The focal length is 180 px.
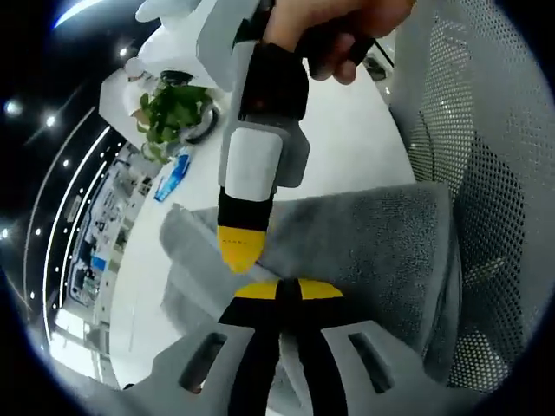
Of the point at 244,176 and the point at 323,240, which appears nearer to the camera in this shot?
the point at 244,176

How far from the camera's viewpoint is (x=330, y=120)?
8.82 inches

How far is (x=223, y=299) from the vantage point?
0.486 feet

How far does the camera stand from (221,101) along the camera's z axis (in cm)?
55.6

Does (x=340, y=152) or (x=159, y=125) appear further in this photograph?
(x=159, y=125)

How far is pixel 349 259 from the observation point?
4.36 inches

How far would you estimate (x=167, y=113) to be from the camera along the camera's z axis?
433mm

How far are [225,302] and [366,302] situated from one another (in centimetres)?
12.0

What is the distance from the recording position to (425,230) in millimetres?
86

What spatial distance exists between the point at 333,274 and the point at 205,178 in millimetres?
336

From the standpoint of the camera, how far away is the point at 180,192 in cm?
42.7

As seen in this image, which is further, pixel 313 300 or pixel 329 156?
pixel 329 156

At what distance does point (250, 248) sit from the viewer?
101mm

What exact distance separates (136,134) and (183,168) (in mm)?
3633

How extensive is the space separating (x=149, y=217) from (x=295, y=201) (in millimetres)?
654

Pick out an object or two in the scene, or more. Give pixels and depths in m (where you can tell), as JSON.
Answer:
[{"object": "mesh chair", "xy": [494, 157]}, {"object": "potted plant", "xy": [173, 113], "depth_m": 0.425}]

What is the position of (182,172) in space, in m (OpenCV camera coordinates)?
(-0.308, -0.090, 0.491)

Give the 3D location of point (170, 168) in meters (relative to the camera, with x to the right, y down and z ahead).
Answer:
(-0.385, -0.112, 0.529)
